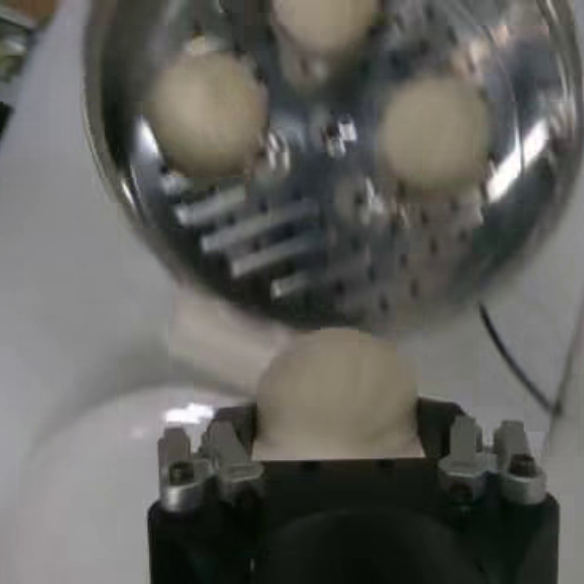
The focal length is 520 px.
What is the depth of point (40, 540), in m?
0.449
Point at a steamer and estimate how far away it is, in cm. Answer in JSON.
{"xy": [337, 161], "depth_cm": 36.3}
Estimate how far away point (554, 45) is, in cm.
31.7
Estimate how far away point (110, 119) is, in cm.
30.6
